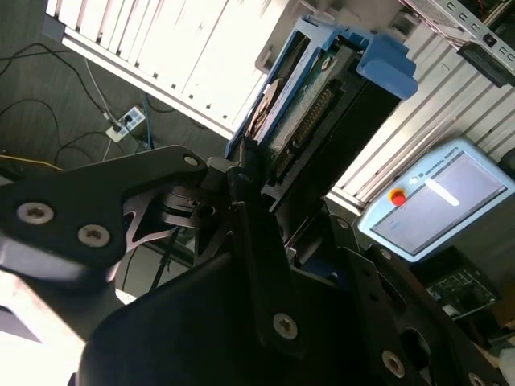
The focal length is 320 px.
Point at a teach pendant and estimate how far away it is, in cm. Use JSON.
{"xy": [434, 201], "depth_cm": 72.3}
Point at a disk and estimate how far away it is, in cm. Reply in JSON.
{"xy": [309, 104], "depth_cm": 12.0}
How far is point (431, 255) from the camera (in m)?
2.04
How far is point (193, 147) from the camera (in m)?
1.66
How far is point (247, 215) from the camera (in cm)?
9.3
